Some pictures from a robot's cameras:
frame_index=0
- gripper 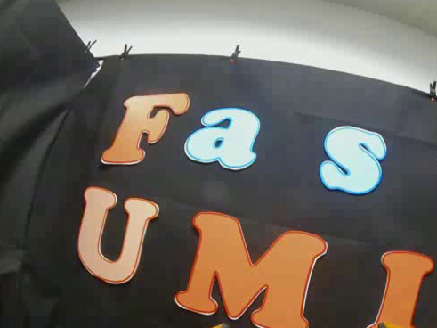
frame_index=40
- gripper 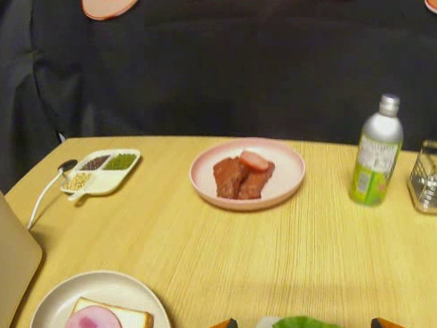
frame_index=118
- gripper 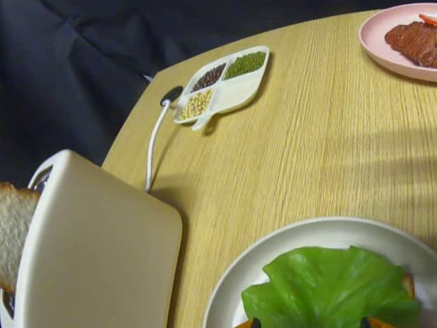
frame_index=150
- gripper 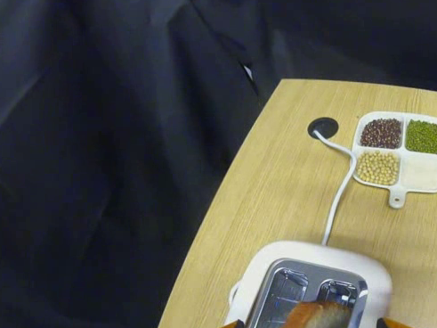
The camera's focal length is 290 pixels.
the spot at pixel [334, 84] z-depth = 594 mm
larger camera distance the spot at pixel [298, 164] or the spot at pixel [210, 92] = the spot at pixel [210, 92]
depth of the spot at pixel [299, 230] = 409 mm
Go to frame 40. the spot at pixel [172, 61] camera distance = 724 mm
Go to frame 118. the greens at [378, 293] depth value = 145 mm
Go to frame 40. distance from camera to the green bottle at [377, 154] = 365 mm
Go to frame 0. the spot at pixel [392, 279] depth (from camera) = 605 mm
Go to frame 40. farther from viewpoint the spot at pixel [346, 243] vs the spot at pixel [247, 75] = the spot at pixel [247, 75]
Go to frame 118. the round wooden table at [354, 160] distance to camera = 248 mm
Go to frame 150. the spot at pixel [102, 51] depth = 670 mm
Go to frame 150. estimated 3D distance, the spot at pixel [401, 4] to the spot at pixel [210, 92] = 586 mm
